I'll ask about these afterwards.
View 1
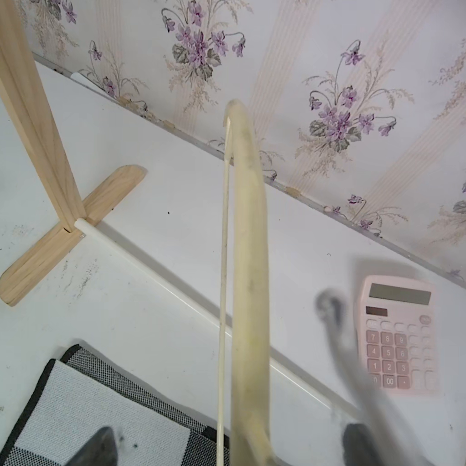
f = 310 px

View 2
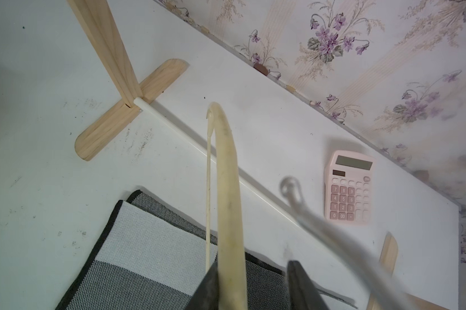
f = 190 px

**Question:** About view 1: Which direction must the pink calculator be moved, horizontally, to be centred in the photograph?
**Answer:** left

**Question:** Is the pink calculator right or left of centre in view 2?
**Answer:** right

